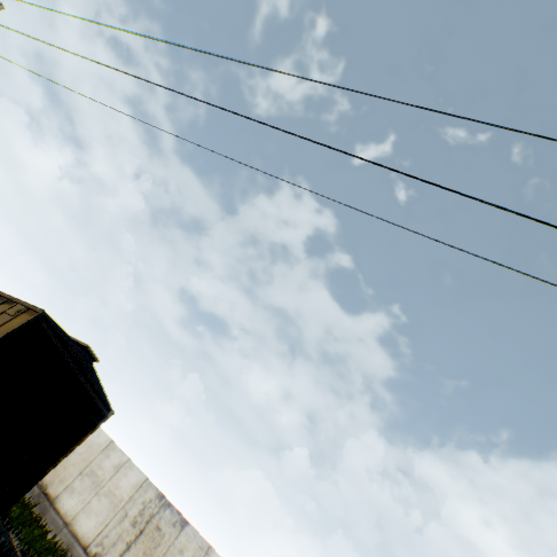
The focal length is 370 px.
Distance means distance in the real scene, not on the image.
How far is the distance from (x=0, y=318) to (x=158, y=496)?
34.9 ft

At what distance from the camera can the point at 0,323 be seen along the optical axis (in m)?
8.49

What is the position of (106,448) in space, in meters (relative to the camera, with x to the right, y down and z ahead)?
(-7.65, 7.40, 16.91)

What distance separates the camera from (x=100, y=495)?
51.7 feet

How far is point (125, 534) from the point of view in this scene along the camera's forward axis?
15.0 m

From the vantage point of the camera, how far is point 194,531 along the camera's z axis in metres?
15.1

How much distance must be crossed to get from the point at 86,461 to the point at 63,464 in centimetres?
95

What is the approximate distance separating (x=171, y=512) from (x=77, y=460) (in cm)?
484

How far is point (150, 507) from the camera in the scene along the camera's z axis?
1555 centimetres

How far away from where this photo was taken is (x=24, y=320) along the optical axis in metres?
8.20

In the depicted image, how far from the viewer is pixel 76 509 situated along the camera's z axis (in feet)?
50.7

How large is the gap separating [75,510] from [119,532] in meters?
2.10

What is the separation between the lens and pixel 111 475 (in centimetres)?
1625

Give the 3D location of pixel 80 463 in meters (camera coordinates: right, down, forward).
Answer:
(-8.53, 7.84, 16.51)

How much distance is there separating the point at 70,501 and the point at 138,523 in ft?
9.87

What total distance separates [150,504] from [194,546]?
7.69 ft

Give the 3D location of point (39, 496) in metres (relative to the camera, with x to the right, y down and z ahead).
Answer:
(-9.72, 8.74, 15.68)

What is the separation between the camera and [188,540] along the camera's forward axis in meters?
14.9
